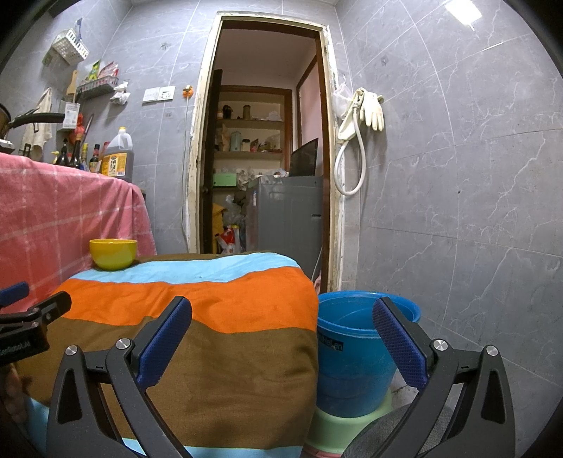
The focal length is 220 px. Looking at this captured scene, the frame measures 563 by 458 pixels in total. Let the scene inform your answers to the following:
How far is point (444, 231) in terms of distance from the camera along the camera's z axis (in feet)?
1.83

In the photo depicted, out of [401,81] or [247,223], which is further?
[247,223]

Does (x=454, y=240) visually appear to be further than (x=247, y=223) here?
No

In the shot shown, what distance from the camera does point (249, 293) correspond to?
0.32 metres

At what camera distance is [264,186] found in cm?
133.7

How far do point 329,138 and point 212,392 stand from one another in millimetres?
1169

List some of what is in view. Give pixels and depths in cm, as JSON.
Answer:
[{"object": "hose", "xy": [362, 154], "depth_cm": 91.5}, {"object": "open doorway", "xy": [267, 159], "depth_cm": 227.1}, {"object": "grey appliance", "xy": [285, 215], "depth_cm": 139.5}, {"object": "blue bucket", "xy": [359, 356], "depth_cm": 34.1}]

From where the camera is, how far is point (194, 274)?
43.5cm

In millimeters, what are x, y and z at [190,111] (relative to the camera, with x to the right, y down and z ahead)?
(-429, -594, 855)

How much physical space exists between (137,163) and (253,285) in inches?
35.18

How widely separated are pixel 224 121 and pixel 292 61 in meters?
0.99

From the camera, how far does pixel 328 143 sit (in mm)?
1089

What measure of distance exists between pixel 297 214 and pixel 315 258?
32.3cm

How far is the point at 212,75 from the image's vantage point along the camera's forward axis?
929mm

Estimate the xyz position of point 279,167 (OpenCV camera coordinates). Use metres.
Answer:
(0.007, -0.750, 2.316)

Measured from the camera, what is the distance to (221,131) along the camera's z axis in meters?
2.06

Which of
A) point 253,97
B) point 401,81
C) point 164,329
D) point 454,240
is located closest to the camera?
point 164,329

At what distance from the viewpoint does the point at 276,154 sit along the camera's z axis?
89.02 inches
